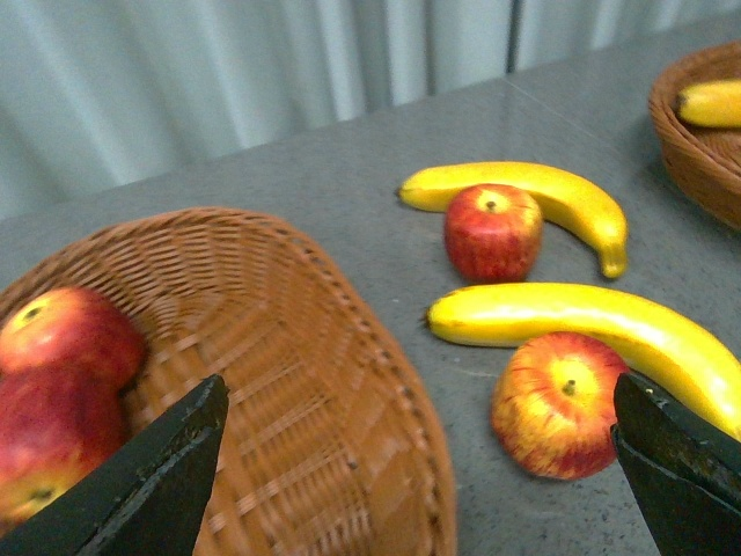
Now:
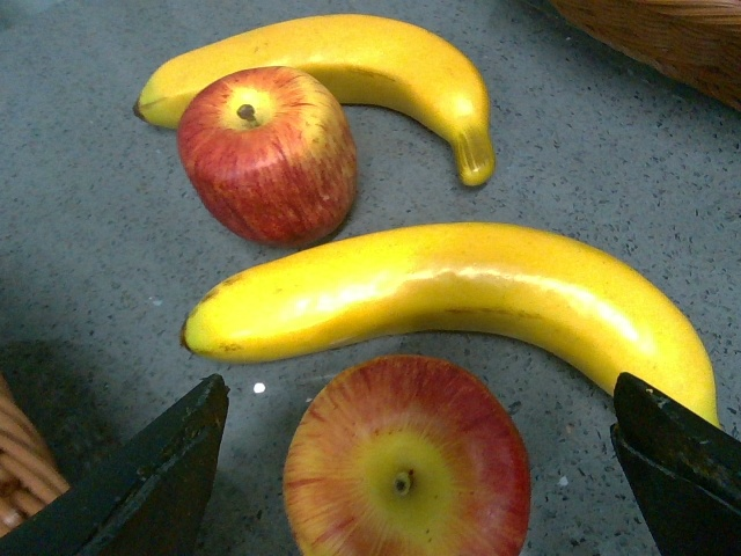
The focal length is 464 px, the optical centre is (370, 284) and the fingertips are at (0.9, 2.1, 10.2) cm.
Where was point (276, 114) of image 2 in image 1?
[509, 208]
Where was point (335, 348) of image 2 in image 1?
[509, 347]
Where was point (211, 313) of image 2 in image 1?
[450, 302]
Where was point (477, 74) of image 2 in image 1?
[622, 214]
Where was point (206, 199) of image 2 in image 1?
[454, 245]
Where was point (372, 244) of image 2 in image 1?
[551, 287]
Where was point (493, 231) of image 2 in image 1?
[627, 296]
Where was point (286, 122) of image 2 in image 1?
[515, 213]
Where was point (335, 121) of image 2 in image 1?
[540, 219]
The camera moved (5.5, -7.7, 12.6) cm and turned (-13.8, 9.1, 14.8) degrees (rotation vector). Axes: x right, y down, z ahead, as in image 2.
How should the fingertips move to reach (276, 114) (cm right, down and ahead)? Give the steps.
In image 1: (509, 208)
Lens distortion: small
Without the rotation = (509, 208) rotated by (13.8, -9.1, -14.8) degrees = (400, 65)
Shift in x = 400 − 276 = 124 px
Pixels from centre = 400 − 370 = 30 px
Depth = (focal length × move right − pixels from centre × move ahead) ÷ shift = (464 × 5.5 − 30 × 12.6) ÷ 124 = (2552 − 378) ÷ 124 = 2174 ÷ 124 = 17.5 cm
Right of the camera = (x − centre x) × depth ÷ focal length = (276 − 370) × 17.5 ÷ 464 = -3.5 cm
Down from the camera = (y − centre y) × depth ÷ focal length = (114 − 284) × 17.5 ÷ 464 = -6.4 cm
Offset = (right, down, depth) − fingertips = (-3.5, -6.4, 17.5) − (0.9, 2.1, 10.2) = (-4.4, -8.5, 7.3) cm
Would the fingertips close on that exact spot? no
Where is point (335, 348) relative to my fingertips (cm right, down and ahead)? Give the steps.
In image 1: (509, 347)
Lens distortion: small
Without the rotation = (509, 347) rotated by (13.8, -9.1, -14.8) degrees = (429, 208)
Shift in y = 208 − 348 = -140 px
Pixels from centre = 208 − 284 = -76 px
Depth = (focal length × move down − pixels from centre × move ahead) ÷ shift = (464 × (-7.7) − (-76) × 12.6) ÷ (-140) = (-3572.8 − (-957.6)) ÷ (-140) = -2615.2 ÷ (-140) = 18.7 cm
Right of the camera = (x − centre x) × depth ÷ focal length = (335 − 370) × 18.7 ÷ 464 = -1.4 cm
Down from the camera = (y − centre y) × depth ÷ focal length = (348 − 284) × 18.7 ÷ 464 = 2.6 cm
Offset = (right, down, depth) − fingertips = (-1.4, 2.6, 18.7) − (0.9, 2.1, 10.2) = (-2.3, 0.5, 8.5) cm
Would the fingertips close on that exact spot? no
